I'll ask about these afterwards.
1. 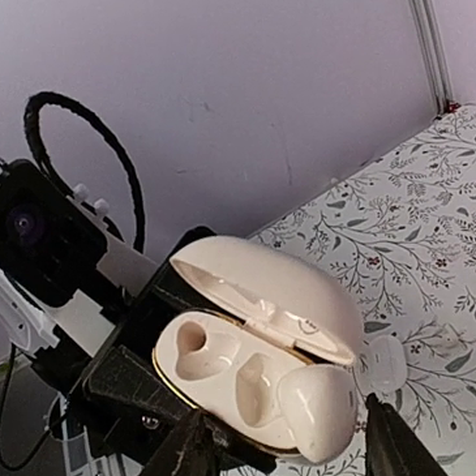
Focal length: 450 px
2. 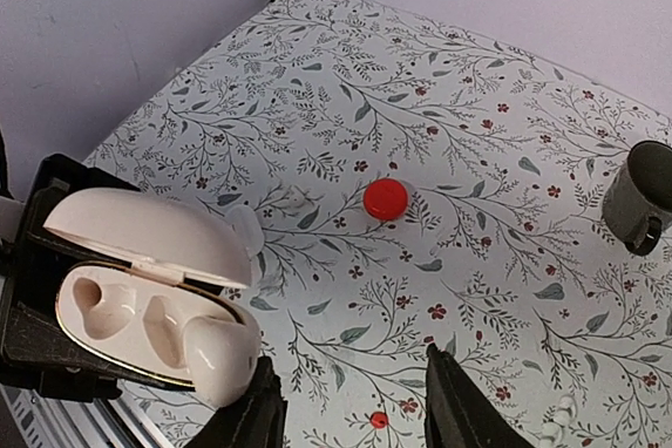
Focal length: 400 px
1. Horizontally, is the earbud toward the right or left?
left
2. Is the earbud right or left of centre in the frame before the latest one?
right
